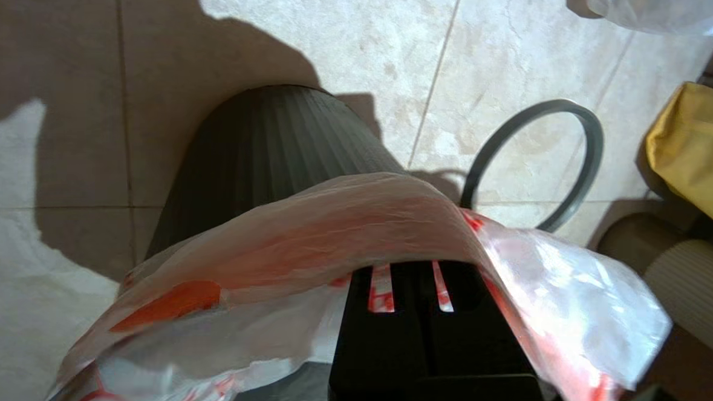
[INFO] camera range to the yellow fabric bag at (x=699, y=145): 599 mm
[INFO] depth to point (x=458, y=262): 101 mm
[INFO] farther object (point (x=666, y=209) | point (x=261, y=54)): Point (x=666, y=209)
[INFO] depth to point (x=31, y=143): 332 mm
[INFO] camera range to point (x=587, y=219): 714 mm
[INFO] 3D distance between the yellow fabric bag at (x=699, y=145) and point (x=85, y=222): 836 mm
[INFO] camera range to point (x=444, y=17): 416 mm
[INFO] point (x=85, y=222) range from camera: 379 mm
